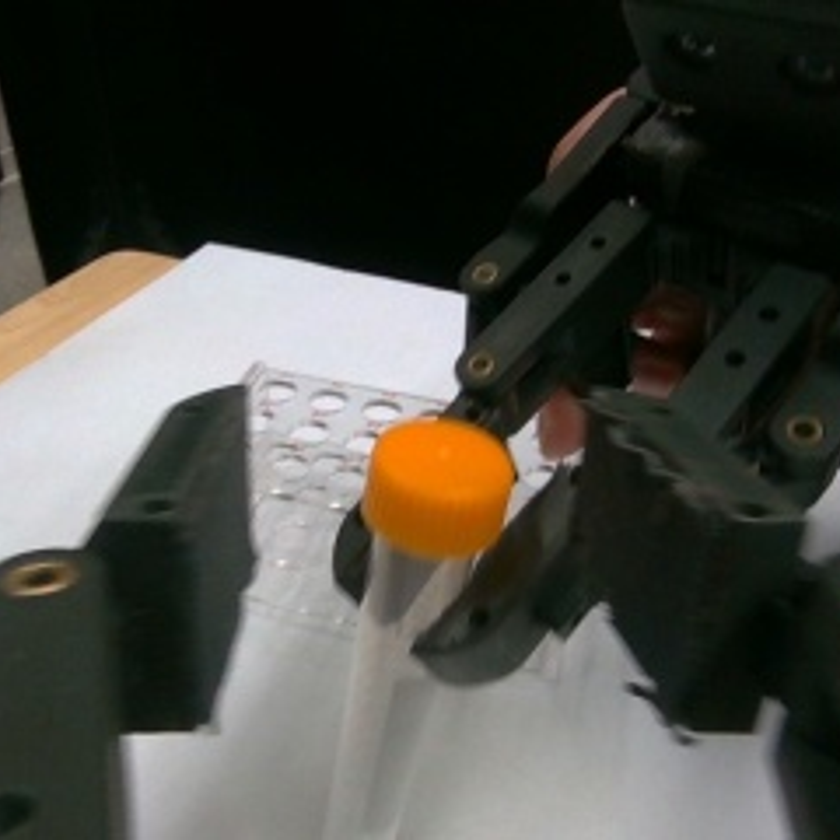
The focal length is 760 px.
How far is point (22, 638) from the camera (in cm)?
6.4
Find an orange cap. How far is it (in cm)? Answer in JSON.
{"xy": [442, 474], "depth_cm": 10.6}
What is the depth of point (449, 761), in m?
0.271
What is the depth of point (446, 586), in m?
0.115
